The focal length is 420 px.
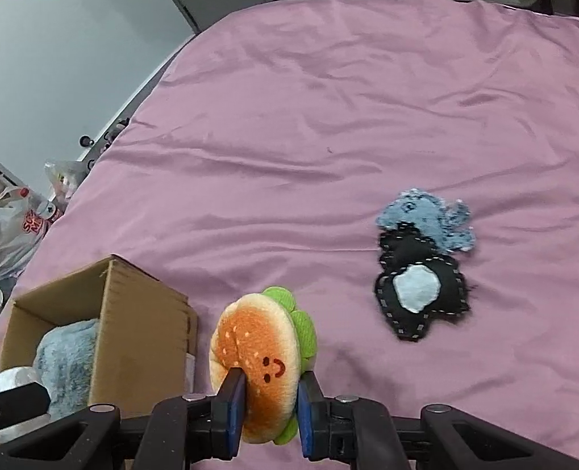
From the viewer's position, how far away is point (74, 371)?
11.09 inches

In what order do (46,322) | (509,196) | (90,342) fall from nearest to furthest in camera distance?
(509,196)
(90,342)
(46,322)

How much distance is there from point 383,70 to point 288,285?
0.810 feet

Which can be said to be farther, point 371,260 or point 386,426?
point 371,260

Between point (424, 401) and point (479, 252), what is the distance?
0.343 feet

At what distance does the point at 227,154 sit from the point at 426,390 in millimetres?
302

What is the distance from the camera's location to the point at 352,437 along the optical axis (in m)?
0.09

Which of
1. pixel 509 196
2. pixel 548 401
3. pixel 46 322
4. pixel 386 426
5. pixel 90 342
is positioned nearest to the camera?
pixel 386 426

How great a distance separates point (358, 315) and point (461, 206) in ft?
0.33

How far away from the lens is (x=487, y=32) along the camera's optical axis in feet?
1.21

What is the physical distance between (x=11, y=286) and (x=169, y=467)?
1.61 meters

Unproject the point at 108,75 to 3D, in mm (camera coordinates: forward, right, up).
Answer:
(1396, -657, 605)

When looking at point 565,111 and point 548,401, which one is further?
point 565,111

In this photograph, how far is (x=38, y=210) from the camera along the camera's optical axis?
1.28 metres

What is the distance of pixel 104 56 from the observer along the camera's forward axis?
1.36 meters

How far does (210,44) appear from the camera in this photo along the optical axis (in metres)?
0.59

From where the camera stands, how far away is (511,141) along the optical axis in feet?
0.99

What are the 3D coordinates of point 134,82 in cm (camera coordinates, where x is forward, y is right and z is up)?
(148.6, -58.7, 60.2)

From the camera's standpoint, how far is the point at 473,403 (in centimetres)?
21.4

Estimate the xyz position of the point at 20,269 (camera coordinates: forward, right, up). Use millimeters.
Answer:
(1323, -981, -105)

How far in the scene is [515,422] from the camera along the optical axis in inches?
7.82

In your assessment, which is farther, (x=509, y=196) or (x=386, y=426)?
(x=509, y=196)

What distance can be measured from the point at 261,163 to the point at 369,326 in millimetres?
200
